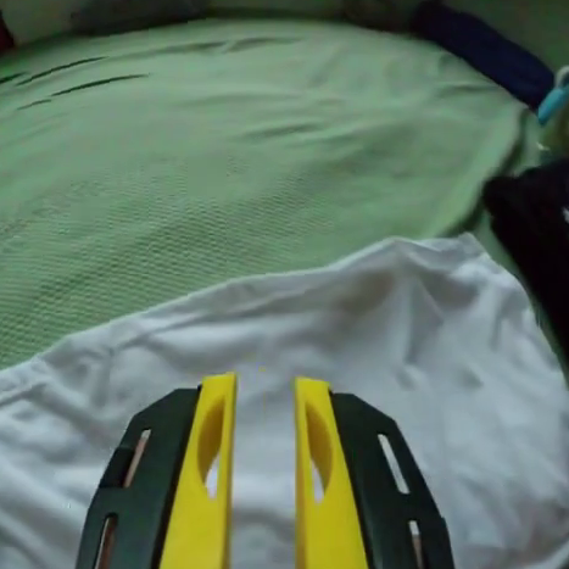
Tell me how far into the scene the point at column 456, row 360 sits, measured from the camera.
12.5 in.
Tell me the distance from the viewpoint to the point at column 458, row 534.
8.2 in.
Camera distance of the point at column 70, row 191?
14.9 in.
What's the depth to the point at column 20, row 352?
9.6 in.
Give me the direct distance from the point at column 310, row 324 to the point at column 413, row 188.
11.5 in.
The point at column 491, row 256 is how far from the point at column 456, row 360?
7.1 in.
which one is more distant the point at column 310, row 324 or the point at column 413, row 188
The point at column 413, row 188.
